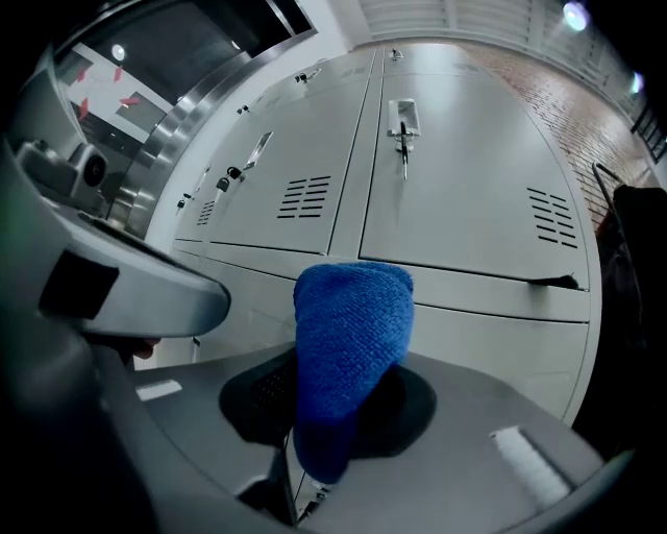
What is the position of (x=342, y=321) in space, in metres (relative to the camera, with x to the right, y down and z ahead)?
(0.004, 0.026, 0.071)

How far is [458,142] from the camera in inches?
5.03

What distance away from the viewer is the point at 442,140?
5.34 inches

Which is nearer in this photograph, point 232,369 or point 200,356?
point 232,369

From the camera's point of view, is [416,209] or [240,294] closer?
[416,209]

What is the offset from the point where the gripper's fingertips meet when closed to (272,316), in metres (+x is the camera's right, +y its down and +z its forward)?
(-0.061, 0.004, 0.058)

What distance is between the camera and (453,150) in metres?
0.128

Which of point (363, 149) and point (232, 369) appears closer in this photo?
point (232, 369)

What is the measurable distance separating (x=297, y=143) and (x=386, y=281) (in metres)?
0.279

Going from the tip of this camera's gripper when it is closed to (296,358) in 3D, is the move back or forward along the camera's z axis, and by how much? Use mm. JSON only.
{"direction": "back", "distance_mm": 27}

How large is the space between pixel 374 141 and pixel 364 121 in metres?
0.059

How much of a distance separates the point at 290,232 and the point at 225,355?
0.649 feet

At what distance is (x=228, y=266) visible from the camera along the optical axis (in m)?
0.215

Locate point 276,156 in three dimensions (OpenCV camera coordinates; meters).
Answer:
(-0.102, -0.193, 0.239)

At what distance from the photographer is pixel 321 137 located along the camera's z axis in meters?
0.208

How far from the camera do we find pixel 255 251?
0.197 meters

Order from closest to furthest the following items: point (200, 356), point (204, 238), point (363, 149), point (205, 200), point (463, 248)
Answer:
point (463, 248)
point (363, 149)
point (200, 356)
point (204, 238)
point (205, 200)

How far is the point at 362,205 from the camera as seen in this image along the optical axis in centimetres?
15.4

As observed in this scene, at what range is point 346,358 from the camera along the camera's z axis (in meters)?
0.066

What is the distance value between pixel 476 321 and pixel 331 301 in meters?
0.117

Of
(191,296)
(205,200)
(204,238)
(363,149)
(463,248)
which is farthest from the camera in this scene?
(205,200)

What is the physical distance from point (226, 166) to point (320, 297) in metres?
0.464

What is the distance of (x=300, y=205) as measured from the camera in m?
0.186

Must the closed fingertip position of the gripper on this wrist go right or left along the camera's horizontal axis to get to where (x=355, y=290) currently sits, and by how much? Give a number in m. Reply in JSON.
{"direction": "right", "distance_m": 0.018}

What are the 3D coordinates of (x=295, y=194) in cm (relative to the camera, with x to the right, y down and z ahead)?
(-5.1, -9.3, 19.5)

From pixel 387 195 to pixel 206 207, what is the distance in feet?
1.335

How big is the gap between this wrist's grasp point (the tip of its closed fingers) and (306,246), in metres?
0.098
